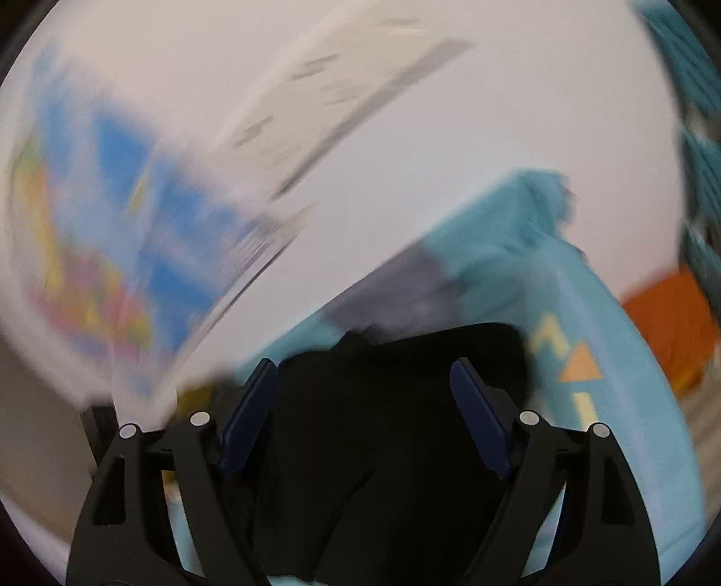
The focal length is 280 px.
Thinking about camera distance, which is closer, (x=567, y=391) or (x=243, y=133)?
(x=567, y=391)

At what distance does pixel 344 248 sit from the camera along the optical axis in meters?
0.331

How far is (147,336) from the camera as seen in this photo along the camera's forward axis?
17.09 inches

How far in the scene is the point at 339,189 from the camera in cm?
28.0

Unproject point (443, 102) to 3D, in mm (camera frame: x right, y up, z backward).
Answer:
(78, 185, -217)

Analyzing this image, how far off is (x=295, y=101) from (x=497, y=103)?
0.659ft

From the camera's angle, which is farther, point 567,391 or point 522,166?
point 522,166

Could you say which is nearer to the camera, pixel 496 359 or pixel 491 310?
pixel 496 359

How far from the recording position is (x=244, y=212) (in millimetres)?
289

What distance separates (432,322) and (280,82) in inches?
10.89

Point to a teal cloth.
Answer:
(627,405)

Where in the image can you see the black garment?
(383, 428)

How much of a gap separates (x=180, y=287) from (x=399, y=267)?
0.321 m

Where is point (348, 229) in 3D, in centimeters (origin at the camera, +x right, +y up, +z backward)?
(-1.7, 7.3, -31.4)

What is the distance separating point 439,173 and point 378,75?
0.122 m

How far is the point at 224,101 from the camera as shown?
0.201m

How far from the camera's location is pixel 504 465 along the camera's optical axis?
0.061 meters

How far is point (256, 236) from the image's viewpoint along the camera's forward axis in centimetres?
31.1

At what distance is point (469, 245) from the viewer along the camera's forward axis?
0.960ft
